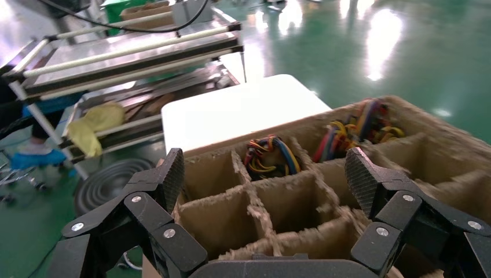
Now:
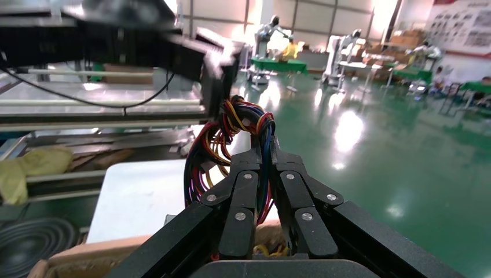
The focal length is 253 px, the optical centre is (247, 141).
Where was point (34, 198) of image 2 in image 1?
[107, 150]
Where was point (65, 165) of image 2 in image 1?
[120, 118]
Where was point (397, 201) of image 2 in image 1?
[446, 97]
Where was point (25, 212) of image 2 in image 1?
[101, 164]
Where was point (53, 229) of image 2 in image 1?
[134, 167]
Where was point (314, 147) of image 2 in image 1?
[348, 59]
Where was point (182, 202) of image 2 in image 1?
[237, 123]
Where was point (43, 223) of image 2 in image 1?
[124, 163]
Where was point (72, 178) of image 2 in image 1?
[131, 126]
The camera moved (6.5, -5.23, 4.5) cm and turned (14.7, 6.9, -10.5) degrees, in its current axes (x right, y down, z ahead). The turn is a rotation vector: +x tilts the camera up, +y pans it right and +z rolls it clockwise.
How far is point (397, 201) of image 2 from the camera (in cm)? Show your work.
In image 1: (446, 97)
Lens distortion: small
Corrected for the turn = (446, 97) rotated by (-14.7, -6.9, 10.5) degrees = (400, 195)
Shift in y = 195 - 201 = -6 px, too small to triangulate
Depth: about 215.9 cm
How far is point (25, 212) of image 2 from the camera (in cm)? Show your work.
In image 1: (101, 164)
Lens distortion: small
Corrected for the turn = (101, 164) rotated by (-14.7, -6.9, 10.5) degrees = (40, 203)
Shift in x = 40 - 25 = 15 px
Pixels from centre = 40 - 247 = -207 px
Depth = (focal length * move right - pixels from centre * move ahead) / shift = (253 * 6.5 - (-207) * 4.5) / 15 = (1644.5 - (-931.5)) / 15 = 2576 / 15 = 171.7 cm
